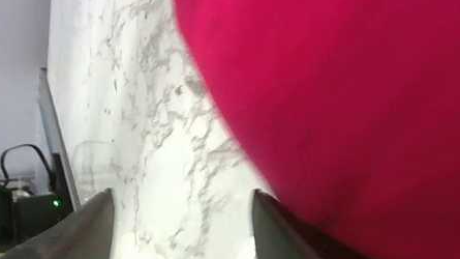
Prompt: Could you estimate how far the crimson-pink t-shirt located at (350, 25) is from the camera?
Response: It's about 119 mm away.

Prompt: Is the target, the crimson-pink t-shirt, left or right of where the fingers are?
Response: Looks like right.

